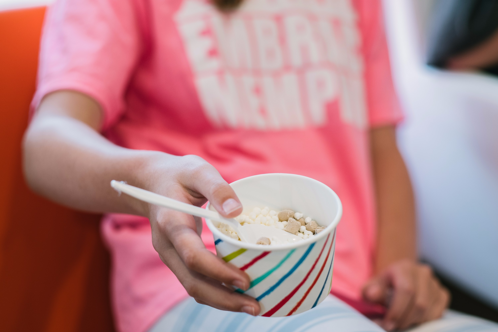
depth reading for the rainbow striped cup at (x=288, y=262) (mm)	327
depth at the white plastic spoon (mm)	338
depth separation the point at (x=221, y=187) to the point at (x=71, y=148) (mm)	138
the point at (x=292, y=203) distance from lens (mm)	366
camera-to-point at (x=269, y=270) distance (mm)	332
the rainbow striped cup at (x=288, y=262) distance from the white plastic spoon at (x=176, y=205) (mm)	81
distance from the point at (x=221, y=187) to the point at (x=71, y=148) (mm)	204
